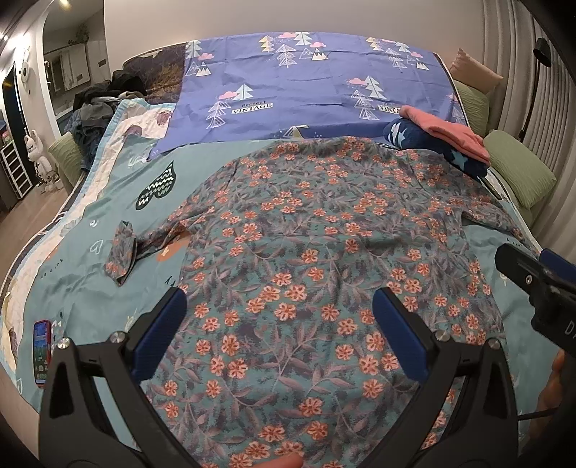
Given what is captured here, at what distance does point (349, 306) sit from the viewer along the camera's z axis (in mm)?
201

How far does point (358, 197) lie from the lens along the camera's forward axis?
327 mm

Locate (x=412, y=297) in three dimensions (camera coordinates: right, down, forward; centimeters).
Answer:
(14.4, 7.5, 19.9)

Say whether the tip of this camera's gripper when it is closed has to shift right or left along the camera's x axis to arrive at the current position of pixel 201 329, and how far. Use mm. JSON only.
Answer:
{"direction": "left", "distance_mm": 78}

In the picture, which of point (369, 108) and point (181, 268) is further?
point (369, 108)

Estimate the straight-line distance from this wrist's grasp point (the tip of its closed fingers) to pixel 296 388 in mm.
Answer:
97

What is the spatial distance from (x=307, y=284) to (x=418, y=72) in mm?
1257

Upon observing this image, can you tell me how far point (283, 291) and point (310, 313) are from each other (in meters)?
0.038

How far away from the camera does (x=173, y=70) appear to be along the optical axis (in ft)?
2.824

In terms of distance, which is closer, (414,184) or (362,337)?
(362,337)

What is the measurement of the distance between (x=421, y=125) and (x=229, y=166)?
1.342 ft

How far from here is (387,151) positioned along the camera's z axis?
0.405 meters

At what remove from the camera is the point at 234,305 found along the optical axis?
21.5 cm

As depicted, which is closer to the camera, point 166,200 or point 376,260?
point 376,260

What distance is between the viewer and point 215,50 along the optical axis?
84.9 cm

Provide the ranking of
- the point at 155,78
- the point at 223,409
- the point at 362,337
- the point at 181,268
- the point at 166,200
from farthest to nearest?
1. the point at 155,78
2. the point at 166,200
3. the point at 181,268
4. the point at 362,337
5. the point at 223,409

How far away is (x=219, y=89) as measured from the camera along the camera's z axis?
86.4 centimetres

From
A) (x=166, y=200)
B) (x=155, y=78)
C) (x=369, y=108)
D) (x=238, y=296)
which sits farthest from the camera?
(x=155, y=78)

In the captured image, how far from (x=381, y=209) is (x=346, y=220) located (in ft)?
0.220

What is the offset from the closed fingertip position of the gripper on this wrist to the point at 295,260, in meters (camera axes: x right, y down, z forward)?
(0.019, 0.001, 0.113)

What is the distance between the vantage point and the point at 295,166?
40.0 centimetres

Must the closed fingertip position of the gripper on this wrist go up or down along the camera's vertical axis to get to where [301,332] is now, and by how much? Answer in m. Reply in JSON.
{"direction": "down", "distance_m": 0.061}

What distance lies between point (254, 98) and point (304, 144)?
0.546 m

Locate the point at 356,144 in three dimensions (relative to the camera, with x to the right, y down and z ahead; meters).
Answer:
(0.158, -0.169, 0.408)

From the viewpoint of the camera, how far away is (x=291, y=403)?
0.135m

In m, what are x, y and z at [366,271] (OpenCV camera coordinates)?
(0.097, 0.048, 0.228)

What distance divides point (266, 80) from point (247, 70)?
0.129m
